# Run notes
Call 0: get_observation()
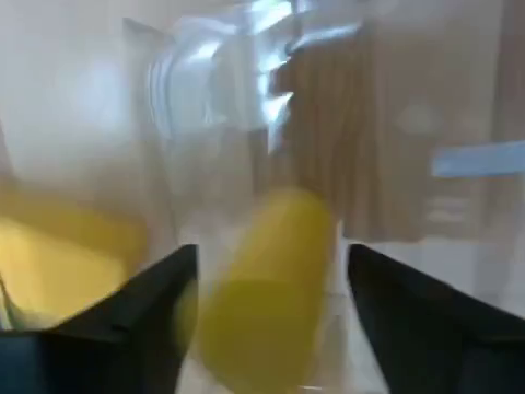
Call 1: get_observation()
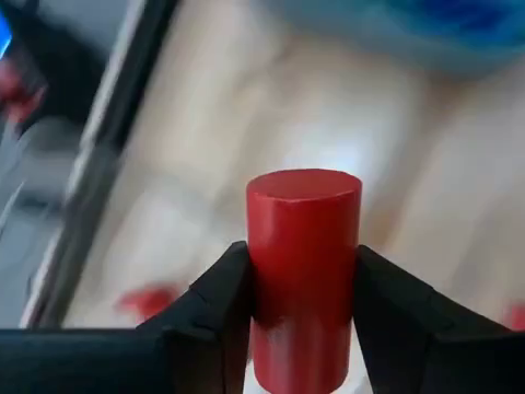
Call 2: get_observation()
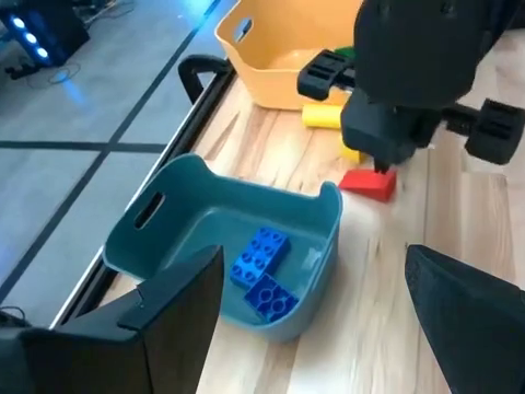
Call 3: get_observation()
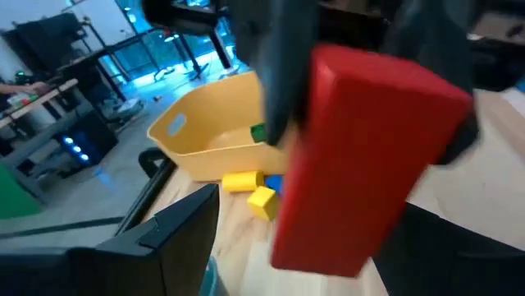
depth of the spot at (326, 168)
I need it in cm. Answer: Roughly 6.1 cm
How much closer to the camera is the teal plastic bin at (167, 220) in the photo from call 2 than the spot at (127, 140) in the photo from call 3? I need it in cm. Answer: 316.0 cm
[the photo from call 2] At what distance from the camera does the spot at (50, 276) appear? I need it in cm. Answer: Roughly 168.5 cm
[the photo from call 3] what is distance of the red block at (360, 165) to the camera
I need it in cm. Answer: Roughly 6.0 cm
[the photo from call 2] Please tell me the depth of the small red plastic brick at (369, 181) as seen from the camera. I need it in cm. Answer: Roughly 38.8 cm
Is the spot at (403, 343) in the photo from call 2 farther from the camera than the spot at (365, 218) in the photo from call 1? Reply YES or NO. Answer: YES
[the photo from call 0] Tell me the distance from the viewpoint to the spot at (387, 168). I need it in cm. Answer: Roughly 14.7 cm
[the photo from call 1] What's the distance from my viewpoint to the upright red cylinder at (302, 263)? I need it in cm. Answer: Roughly 8.6 cm
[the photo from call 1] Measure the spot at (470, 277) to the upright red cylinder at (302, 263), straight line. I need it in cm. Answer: Roughly 19.1 cm
